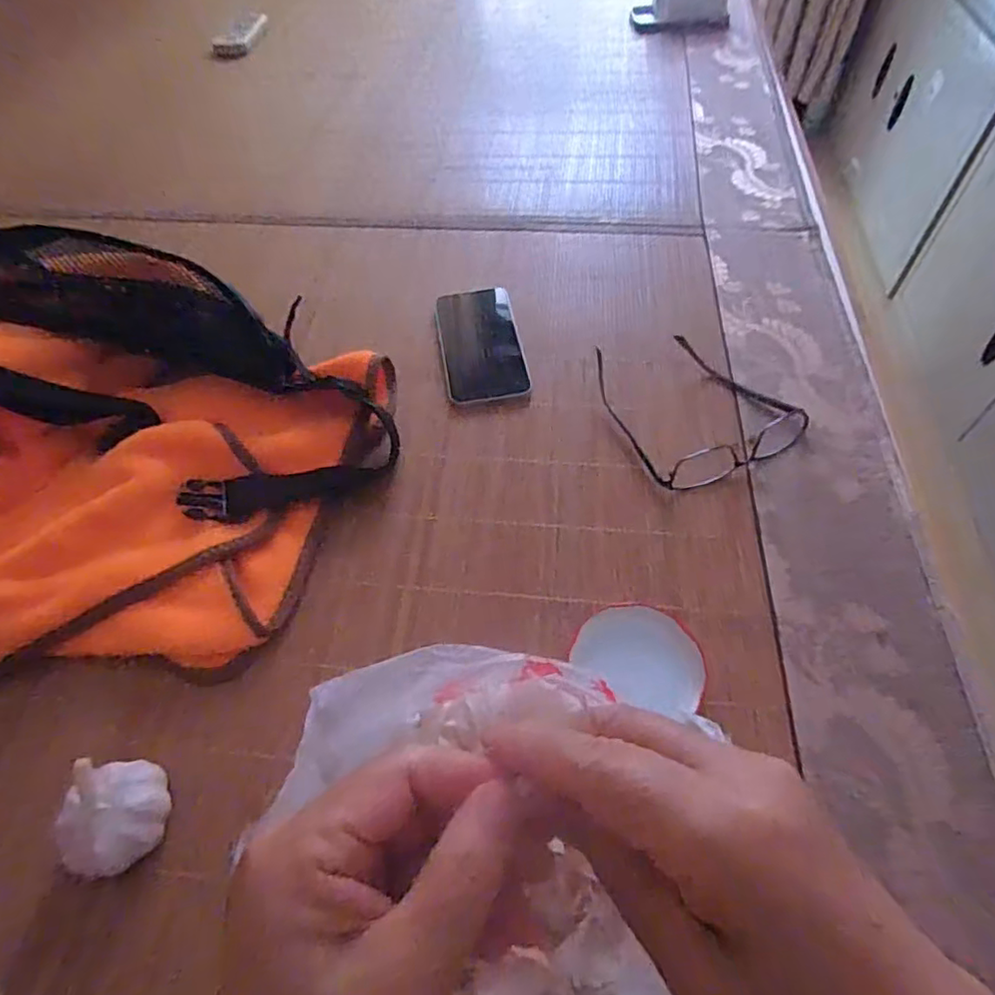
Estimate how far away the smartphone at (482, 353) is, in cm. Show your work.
Edges: (471, 291), (491, 402)
Physical span parallel to the image plane ~ 10.4 cm
Apparent span = sqrt((491 - 471)**2 + (402 - 291)**2) = 113 px
Focal length ~ 620 px
Depth = focal length * physical span / apparent span = 620 * 10.4 / 113 = 57.1 cm
